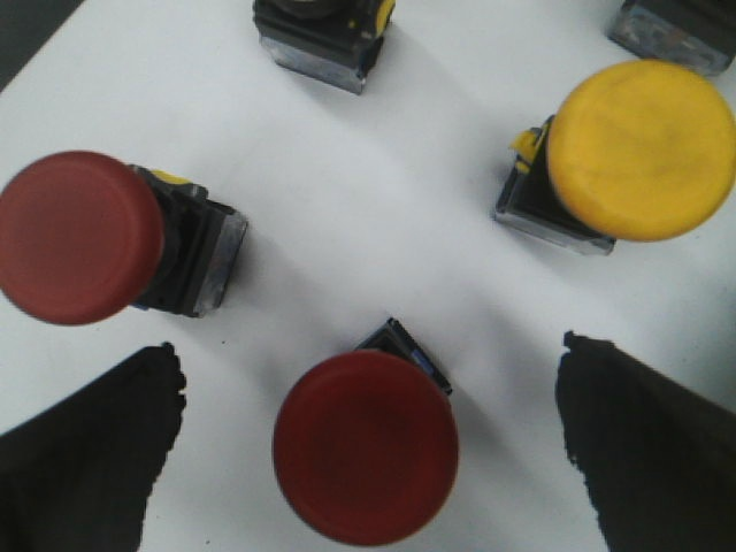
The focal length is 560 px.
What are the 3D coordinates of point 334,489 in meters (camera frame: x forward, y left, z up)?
(0.115, 0.007, -0.048)

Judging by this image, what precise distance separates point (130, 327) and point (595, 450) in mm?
155

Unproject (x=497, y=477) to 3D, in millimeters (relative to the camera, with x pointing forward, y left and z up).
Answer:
(184, -42, -74)

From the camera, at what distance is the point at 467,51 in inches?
7.64

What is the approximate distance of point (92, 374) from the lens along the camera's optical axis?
0.195m

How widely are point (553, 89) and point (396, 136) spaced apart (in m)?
0.055

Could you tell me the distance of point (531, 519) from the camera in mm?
182

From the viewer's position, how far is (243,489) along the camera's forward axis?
189 millimetres

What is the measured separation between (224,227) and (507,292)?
94mm

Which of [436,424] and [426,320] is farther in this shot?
[426,320]

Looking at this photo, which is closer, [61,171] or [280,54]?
[61,171]

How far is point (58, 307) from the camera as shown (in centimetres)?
11.9

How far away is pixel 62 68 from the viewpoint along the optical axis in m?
0.201

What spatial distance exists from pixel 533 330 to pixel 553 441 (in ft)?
0.117

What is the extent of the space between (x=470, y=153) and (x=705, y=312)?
0.300 feet

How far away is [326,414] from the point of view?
0.117 meters

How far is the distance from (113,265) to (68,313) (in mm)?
14

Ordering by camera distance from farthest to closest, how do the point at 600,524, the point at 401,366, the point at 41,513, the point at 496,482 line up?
the point at 496,482 > the point at 401,366 > the point at 600,524 > the point at 41,513

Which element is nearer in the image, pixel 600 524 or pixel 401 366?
pixel 600 524

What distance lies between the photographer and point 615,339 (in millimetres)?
185

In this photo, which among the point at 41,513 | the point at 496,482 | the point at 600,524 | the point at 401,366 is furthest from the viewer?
the point at 496,482

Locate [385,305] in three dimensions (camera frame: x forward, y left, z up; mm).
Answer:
(190, -6, -18)

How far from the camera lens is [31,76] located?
0.202 metres
